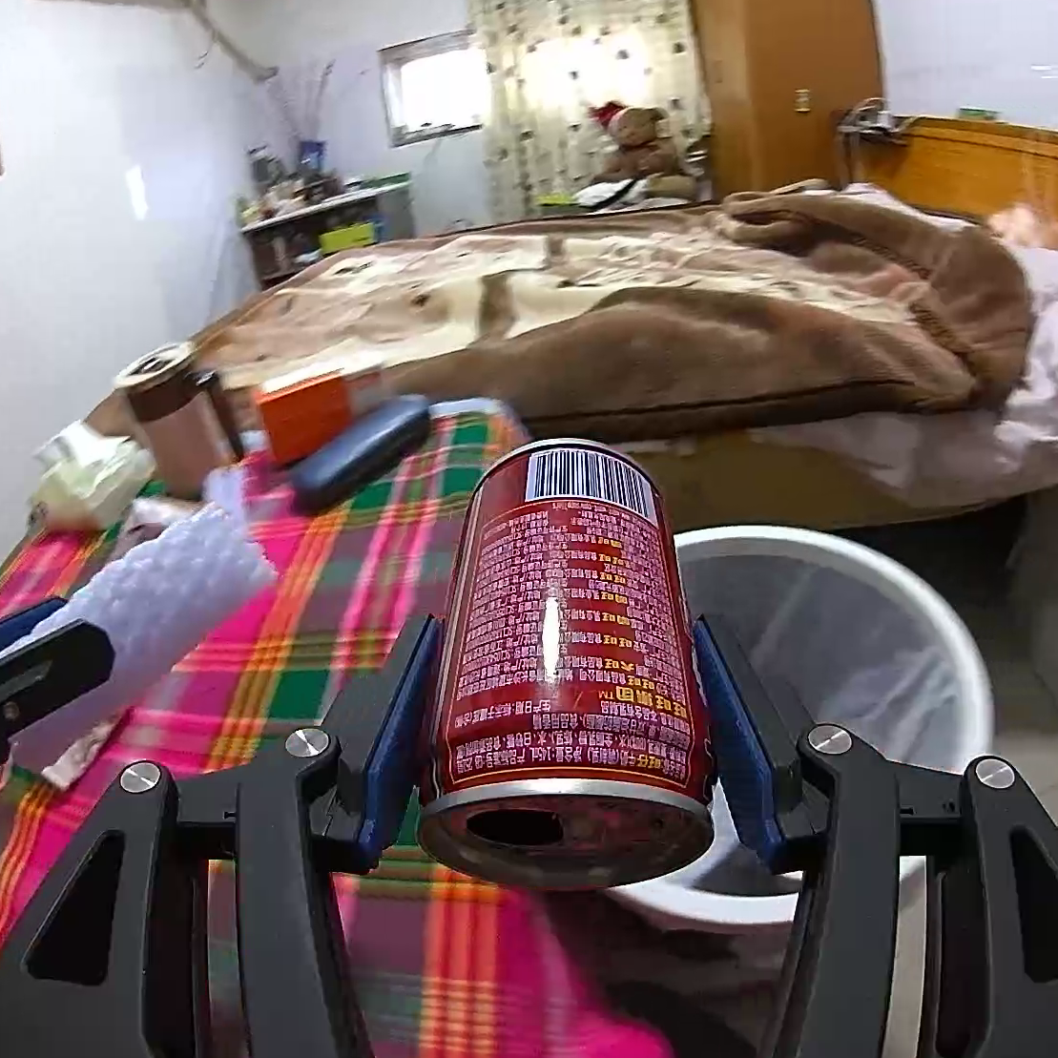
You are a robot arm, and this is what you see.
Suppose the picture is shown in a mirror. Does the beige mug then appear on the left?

no

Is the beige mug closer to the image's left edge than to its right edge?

yes

